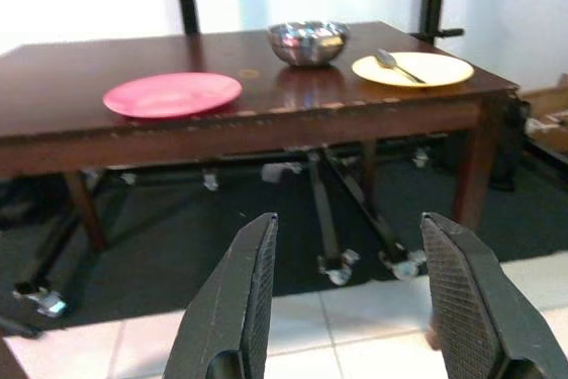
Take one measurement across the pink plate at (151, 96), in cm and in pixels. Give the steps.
True span ≈ 19.7 cm
Opposite edges: (103, 101), (241, 89)
Apparent span = √((241 − 103)² + (101 − 89)²) = 139 px
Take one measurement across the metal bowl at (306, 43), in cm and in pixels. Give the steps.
True span ≈ 13.6 cm
Opposite edges: (271, 43), (344, 43)
Apparent span = 344 − 271 = 73 px
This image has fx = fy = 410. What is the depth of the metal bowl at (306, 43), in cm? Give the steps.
Depth = focal length × true span ÷ apparent span = 410 × 13.6 ÷ 73 = 76.4 cm
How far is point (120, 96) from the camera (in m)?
0.616
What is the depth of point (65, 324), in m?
1.031
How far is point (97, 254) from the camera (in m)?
1.250
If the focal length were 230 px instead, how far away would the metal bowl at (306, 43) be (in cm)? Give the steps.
Depth = focal length × true span ÷ apparent span = 230 × 13.6 ÷ 73 = 42.8 cm
